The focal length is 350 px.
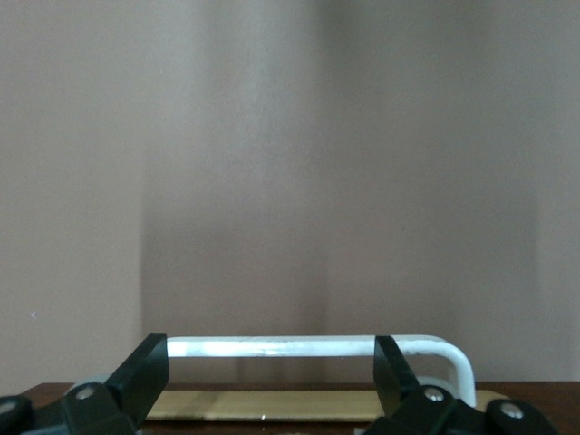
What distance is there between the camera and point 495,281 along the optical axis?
0.31 metres

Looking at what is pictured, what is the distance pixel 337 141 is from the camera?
1.048ft

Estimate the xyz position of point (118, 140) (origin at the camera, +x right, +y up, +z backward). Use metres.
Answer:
(-0.166, 0.077, -0.331)

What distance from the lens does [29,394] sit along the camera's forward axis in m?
0.26

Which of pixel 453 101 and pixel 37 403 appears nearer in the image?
pixel 37 403

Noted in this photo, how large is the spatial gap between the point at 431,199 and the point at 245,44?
223 millimetres

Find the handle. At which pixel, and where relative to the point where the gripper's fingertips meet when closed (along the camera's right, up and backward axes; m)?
(272,346), offset (0.000, -0.002, -0.016)

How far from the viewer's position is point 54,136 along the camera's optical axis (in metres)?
0.34

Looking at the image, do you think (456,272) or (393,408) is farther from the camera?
(456,272)

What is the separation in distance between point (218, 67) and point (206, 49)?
2.2 cm

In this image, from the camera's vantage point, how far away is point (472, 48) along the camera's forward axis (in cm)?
31.4

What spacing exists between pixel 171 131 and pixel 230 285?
0.15 metres

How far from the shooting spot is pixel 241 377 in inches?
12.63

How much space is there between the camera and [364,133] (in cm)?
31.8

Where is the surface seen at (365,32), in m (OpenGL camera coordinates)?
(0.067, 0.174, -0.320)

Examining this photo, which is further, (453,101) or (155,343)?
(453,101)

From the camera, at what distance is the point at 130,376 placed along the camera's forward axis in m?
0.12

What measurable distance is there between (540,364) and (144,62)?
0.45m
